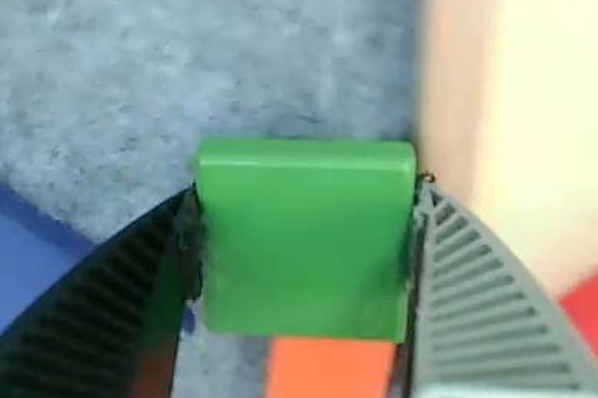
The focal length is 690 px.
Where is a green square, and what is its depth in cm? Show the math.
Location: (305, 215)
Edge pixels: (208, 233), (404, 241)
Span in the image = √((404 - 208)² + (241 - 233)²) = 196 px
True span ≈ 3.4 cm
Distance from the camera = focal length × true span / span in the image = 690 × 3.4 / 196 = 12.0 cm
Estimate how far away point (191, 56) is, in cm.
12.3
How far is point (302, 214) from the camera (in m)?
0.119
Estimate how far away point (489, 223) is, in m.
0.137
